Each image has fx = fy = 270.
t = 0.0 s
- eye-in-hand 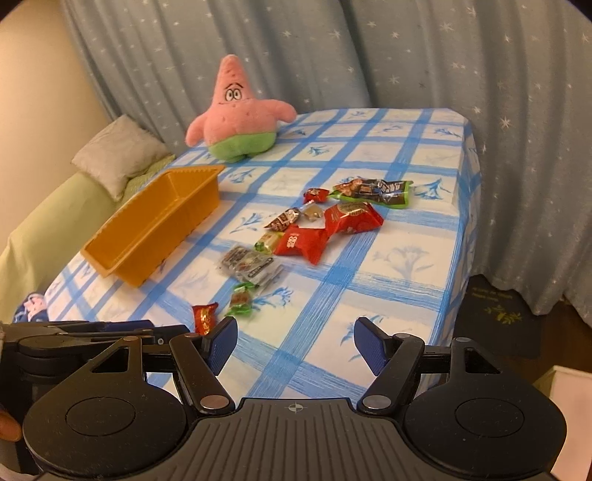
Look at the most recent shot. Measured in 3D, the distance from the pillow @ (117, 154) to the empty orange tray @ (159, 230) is 1.145 metres.
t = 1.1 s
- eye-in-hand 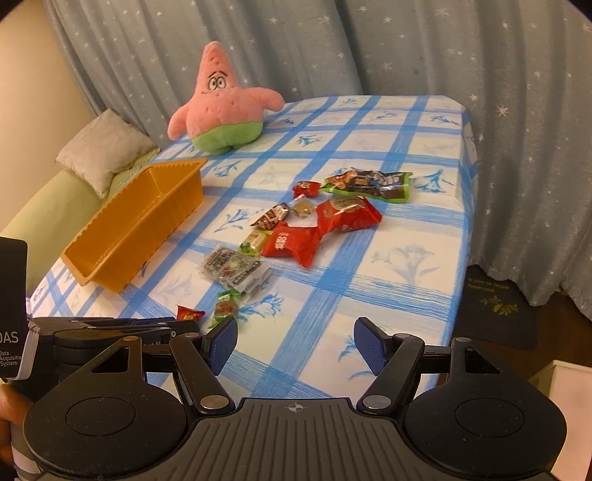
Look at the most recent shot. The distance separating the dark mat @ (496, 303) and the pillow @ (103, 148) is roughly 1.878 metres.
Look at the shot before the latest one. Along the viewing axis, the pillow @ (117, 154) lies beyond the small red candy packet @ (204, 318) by 0.865 metres.
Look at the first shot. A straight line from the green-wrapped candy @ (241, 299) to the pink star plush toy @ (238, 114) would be 0.404 metres long.
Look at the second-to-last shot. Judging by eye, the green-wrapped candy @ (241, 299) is 0.282 metres from the camera.
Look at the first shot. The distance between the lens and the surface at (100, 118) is 1.274 metres.
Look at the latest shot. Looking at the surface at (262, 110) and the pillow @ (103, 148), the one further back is the pillow @ (103, 148).
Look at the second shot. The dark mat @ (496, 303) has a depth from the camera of 0.846 metres.
